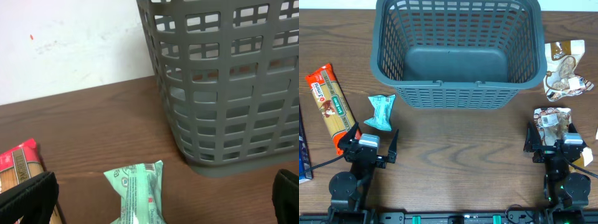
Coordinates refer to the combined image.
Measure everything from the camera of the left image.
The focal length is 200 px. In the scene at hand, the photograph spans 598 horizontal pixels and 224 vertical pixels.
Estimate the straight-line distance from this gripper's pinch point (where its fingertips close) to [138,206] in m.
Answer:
0.140

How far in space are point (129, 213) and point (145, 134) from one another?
18.8 cm

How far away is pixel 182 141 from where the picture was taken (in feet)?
0.842

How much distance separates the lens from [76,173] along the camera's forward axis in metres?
0.327

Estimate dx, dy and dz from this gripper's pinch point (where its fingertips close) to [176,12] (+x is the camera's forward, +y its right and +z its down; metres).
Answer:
(0.051, 0.019, -0.106)

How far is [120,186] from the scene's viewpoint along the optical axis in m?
0.262

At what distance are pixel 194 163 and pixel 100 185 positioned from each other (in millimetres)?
142

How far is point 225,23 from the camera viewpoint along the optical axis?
0.144m

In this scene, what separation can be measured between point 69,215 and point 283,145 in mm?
290

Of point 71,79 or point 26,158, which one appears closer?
point 26,158

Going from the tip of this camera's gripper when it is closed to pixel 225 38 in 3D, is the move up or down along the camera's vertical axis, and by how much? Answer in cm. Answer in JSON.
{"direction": "up", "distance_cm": 8.9}

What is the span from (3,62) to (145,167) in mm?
515

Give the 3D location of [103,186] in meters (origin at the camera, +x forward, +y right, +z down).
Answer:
(0.298, -0.067, 0.110)

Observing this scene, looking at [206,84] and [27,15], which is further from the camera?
[27,15]

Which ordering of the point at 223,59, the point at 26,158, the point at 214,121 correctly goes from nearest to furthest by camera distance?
the point at 223,59
the point at 214,121
the point at 26,158

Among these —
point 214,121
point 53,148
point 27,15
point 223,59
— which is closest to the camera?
point 223,59

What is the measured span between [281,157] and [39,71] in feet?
1.957

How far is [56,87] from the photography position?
0.599 m

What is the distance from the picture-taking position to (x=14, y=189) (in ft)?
0.224

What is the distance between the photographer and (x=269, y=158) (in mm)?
268

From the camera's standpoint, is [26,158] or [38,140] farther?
[38,140]

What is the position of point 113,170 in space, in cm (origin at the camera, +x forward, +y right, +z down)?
(27.6, -4.9, 8.0)

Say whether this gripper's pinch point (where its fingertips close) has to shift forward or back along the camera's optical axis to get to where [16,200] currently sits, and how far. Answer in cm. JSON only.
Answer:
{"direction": "back", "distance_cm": 3.0}

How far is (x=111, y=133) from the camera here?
403mm

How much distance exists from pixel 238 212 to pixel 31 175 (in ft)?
0.945

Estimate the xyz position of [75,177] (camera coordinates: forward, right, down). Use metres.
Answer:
(0.320, -0.117, 0.104)

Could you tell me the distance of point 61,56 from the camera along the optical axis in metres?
0.555
